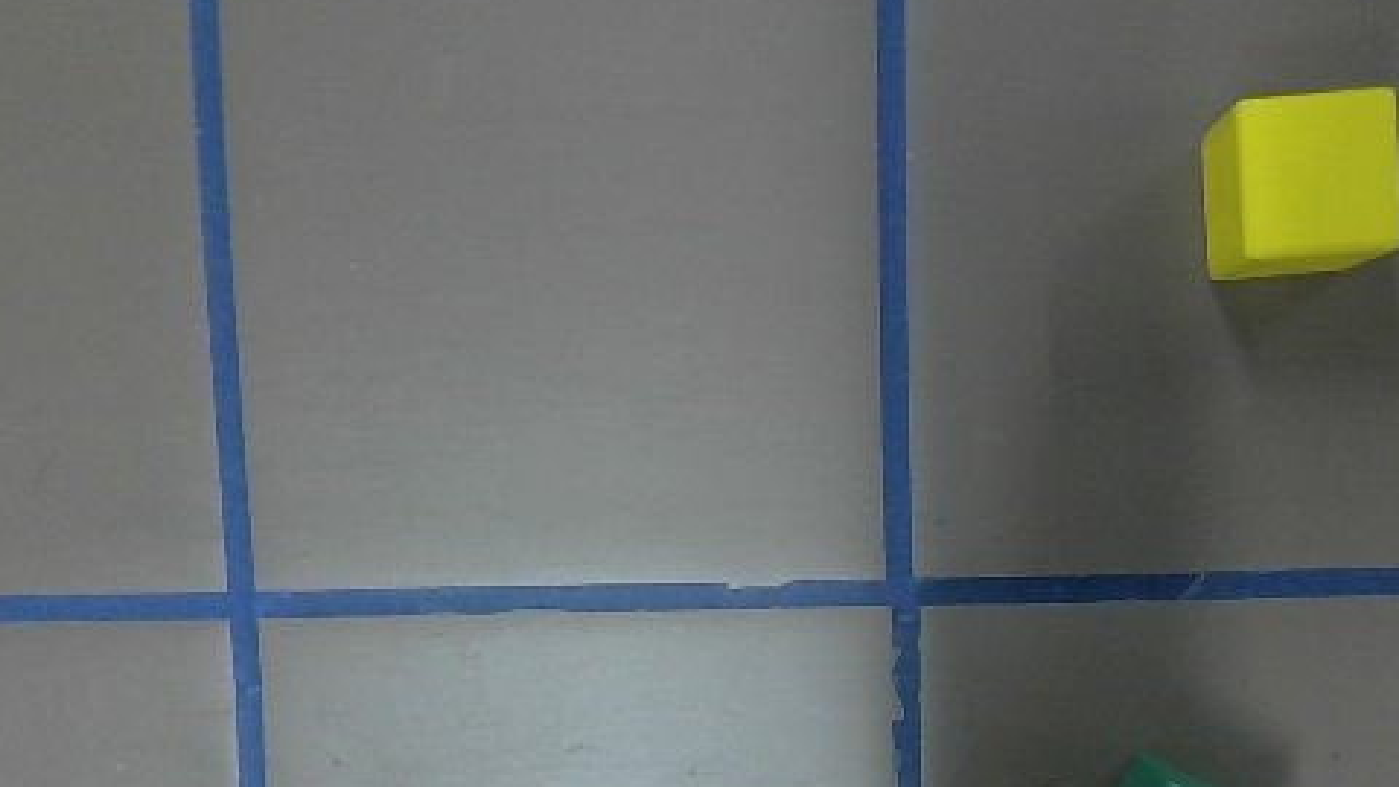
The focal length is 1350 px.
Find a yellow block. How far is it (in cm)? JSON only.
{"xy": [1298, 164], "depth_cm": 41.6}
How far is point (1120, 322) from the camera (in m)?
0.468
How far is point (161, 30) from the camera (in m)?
0.465
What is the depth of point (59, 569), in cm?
48.3
